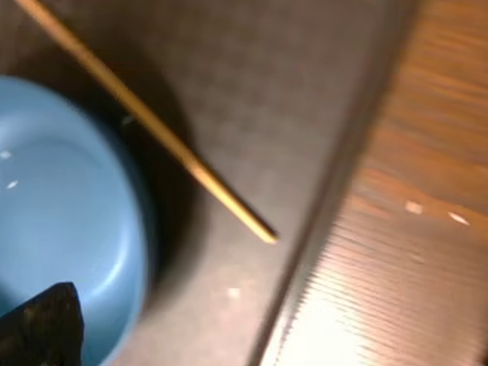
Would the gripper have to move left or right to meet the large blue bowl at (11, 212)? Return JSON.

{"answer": "left"}

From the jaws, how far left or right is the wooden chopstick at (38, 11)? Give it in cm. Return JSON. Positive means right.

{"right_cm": -18.4}

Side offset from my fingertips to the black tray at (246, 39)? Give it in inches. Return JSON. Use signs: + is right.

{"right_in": -1.3}

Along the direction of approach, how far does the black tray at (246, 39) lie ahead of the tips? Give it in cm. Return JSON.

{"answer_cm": 22.8}

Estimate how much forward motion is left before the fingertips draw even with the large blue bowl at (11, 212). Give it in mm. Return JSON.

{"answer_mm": 227}

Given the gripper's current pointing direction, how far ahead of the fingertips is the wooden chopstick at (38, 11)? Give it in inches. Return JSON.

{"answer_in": 10.7}

